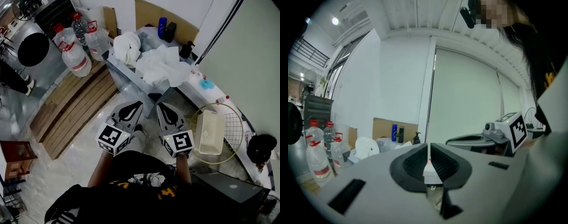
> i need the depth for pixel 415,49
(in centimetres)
86.7 cm
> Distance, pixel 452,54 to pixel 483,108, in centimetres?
124.6 cm
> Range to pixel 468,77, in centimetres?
104.9 cm
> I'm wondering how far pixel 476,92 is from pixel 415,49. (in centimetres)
131.9 cm
